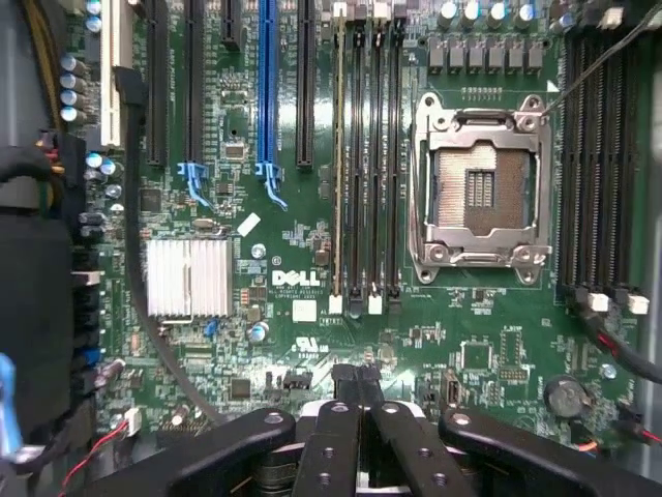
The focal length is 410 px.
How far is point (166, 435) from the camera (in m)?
0.232
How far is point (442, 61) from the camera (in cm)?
21.4
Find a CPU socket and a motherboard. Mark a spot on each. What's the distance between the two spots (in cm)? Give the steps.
CPU socket: pixel (481, 161), depth ≈ 21.9 cm
Motherboard: pixel (375, 192), depth ≈ 22.2 cm
Gap in the image plane ≈ 5.9 cm
Depth gap = 22.2 − 21.9 = 0.3 cm
Distance = √(gap in the image plane² + depth gap²) = √(5.9² + 0.3²) = 5.9 cm
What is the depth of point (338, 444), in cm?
8.8
